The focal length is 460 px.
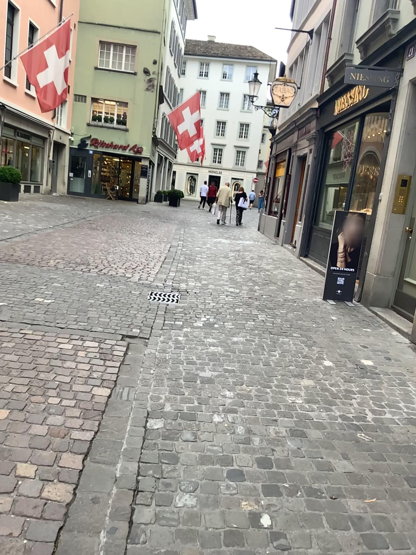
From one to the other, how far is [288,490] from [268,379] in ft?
4.22

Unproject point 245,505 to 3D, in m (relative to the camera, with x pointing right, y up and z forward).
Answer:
(0.16, -1.02, 2.01)

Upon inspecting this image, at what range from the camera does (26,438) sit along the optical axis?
229cm

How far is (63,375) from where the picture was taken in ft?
10.0

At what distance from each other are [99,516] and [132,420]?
0.78 meters

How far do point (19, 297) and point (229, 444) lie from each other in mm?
2885

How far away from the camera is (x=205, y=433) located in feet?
8.48

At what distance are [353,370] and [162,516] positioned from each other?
2.30m

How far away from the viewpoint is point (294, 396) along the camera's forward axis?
10.4 ft

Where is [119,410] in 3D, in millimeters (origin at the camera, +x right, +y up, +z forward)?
(-521, -818, 2727)

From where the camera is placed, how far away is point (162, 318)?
15.1 feet

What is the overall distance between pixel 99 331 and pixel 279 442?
199 centimetres

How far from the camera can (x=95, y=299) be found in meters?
4.87

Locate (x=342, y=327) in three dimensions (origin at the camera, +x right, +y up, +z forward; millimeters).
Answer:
(1415, -585, 4824)

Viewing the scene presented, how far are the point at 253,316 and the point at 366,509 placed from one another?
2.93 metres

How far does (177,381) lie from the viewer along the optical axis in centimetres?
321

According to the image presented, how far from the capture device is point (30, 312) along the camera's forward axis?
4.16 meters

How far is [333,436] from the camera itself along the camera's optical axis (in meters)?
2.69
